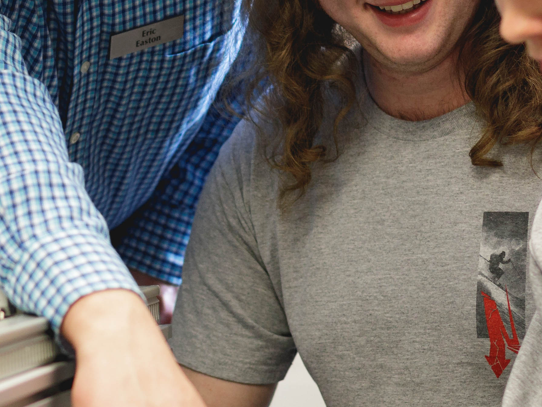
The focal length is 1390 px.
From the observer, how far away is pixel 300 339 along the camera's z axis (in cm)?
145

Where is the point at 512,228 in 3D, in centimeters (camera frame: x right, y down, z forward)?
(24, 2, 140)

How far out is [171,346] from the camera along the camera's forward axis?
1.50 meters

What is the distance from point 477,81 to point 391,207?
156 mm

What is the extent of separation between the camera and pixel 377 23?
1.40m

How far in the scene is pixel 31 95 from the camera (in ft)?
4.23

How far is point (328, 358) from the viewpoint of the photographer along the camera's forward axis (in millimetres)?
1434

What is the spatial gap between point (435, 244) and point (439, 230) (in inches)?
0.6

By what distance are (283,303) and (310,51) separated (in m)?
0.27

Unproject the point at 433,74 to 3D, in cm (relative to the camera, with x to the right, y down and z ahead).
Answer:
(17, -14, 147)

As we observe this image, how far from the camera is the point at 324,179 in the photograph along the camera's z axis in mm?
1470

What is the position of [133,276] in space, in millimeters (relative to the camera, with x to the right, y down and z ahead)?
(-170, 91, 1719)

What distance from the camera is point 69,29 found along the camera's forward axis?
157cm

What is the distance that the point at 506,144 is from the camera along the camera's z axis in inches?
55.9

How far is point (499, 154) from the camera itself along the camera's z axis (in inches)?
56.0

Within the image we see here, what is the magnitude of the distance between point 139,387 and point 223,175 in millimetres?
549
